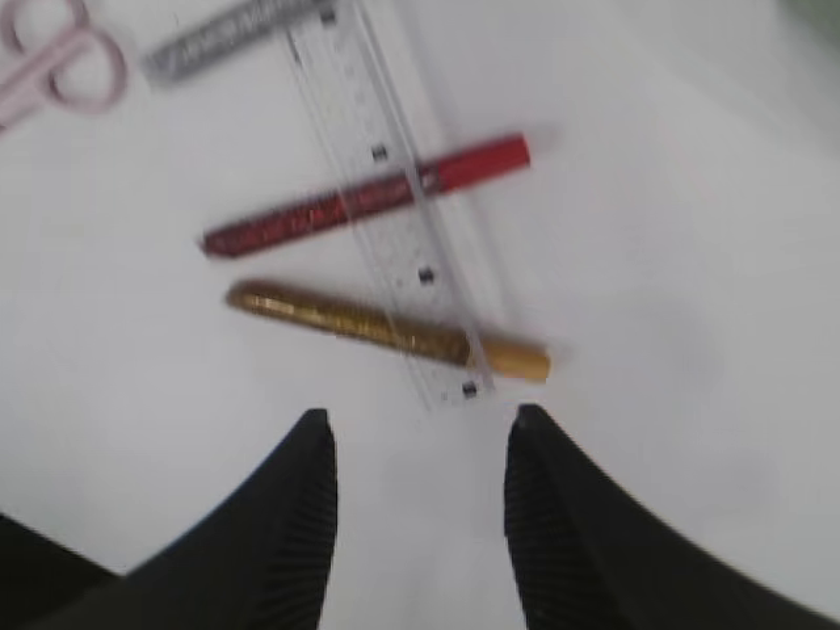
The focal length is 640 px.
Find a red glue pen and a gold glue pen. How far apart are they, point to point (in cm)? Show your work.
Red glue pen: at (369, 197), depth ≈ 24.0 cm
Gold glue pen: at (382, 327), depth ≈ 25.2 cm
Difference across the image ≈ 4.9 cm
Depth difference = 25.2 − 24.0 = 1.2 cm
Distance = √(difference across the image² + depth difference²) = √(4.9² + 1.2²) = 5.0 cm
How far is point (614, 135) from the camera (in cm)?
24.0
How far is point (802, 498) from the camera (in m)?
0.272
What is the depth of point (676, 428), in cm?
26.8
